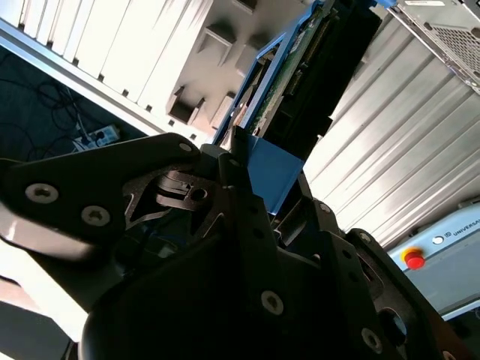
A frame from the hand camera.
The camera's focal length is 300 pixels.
**Question:** In this image, is the red button @ 414,259 narrower than 1 centimetre?
**Answer:** no

